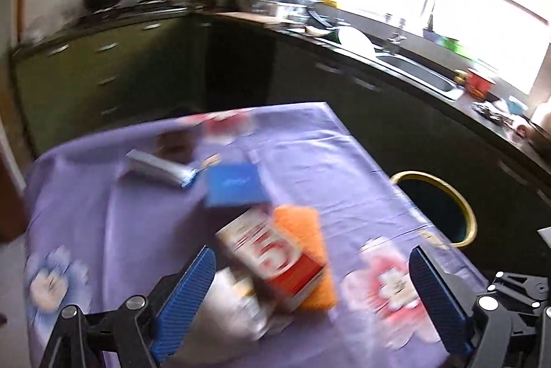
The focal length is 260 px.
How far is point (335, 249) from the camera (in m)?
0.344
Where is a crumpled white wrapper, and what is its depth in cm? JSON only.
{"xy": [224, 321], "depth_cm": 18.9}
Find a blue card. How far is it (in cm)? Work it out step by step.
Location: (235, 184)
Edge pixels: (206, 189), (260, 180)
Span in the image = √((260 − 206)² + (189 − 180)²) = 55 px
Actual span ≈ 7.0 cm
Depth = focal length × actual span / span in the image = 260 × 7.0 / 55 = 33.1 cm
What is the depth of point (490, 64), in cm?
102.1
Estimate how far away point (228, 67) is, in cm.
138.4
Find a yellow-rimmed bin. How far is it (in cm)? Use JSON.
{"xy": [442, 211], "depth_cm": 61.9}
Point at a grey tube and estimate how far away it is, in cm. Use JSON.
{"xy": [160, 169], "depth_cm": 35.2}
